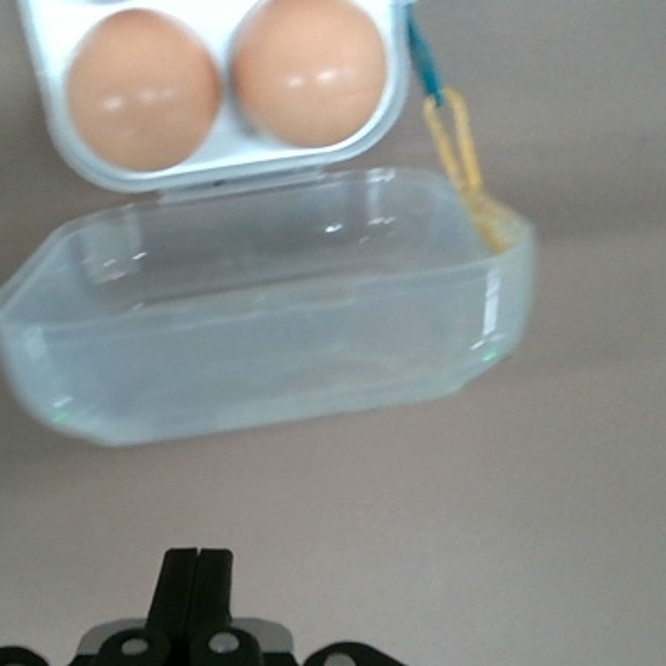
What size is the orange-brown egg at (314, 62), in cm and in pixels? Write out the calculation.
Actual size ≈ 4.0 cm
Endpoints: (252, 125), (365, 12)
Size in pixels = sqrt((365 - 252)^2 + (125 - 12)^2) = 160 px
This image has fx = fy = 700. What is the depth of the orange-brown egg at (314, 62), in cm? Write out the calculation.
Depth = focal length * actual size / size in pixels = 700 * 4.0 / 160 = 17.5 cm
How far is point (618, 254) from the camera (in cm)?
26.6
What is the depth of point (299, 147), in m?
0.189
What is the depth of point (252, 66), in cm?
18.0
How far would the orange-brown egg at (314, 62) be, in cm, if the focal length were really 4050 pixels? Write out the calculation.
Depth = focal length * actual size / size in pixels = 4050 * 4.0 / 160 = 101.2 cm
